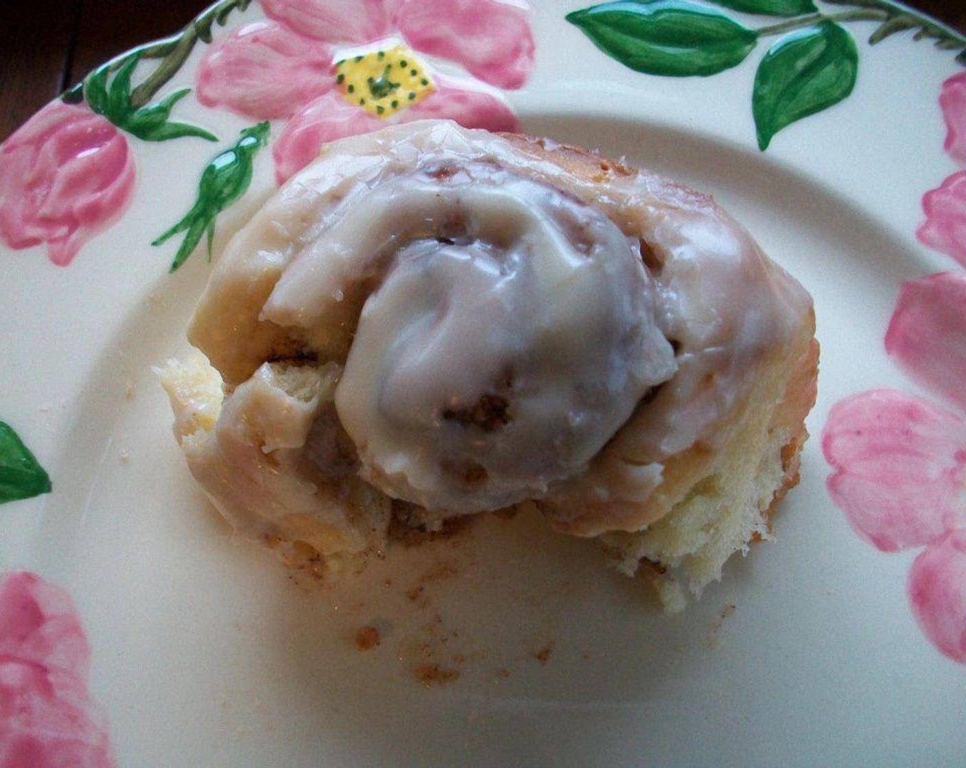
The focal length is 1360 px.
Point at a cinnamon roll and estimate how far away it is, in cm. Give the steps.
Pixel: (495, 357)
Endpoints: (191, 333), (814, 377)
Span in the image = √((814 − 191)² + (377 − 333)²) = 625 px
Physical span ≈ 11.3 cm
Distance = focal length × physical span / span in the image = 1360 × 11.3 / 625 = 24.6 cm
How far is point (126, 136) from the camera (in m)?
0.30
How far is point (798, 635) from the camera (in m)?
0.27
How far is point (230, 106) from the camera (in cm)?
30.8
